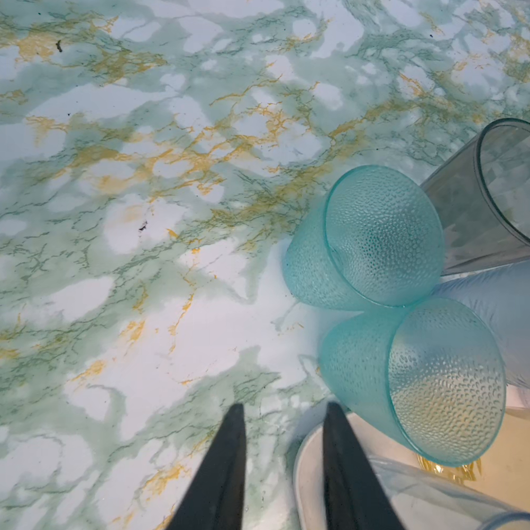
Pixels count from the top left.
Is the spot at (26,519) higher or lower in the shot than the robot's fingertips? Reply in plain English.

In the shot, the spot at (26,519) appears lower than the robot's fingertips.

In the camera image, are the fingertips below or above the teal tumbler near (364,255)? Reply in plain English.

The fingertips appear below the teal tumbler near (364,255) in the camera image.

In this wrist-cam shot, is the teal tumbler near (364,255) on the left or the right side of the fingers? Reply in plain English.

Going by the photo, right.

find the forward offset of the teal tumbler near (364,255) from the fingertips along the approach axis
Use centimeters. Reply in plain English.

Looks like 10.5 cm.

